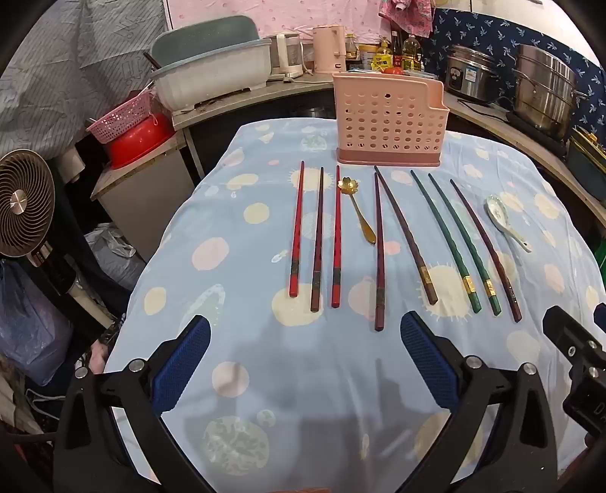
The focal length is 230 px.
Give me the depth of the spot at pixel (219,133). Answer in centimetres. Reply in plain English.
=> I'd say 63 cm.
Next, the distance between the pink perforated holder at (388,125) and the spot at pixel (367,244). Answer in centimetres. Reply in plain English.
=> My estimate is 20 cm.
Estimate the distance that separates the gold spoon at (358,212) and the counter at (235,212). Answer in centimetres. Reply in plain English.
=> It's about 16 cm.
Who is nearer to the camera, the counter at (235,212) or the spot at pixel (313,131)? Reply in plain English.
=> The counter at (235,212), by the look of it.
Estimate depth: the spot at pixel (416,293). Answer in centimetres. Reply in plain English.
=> Close to 20 cm.
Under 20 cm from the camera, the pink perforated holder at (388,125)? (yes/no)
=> No
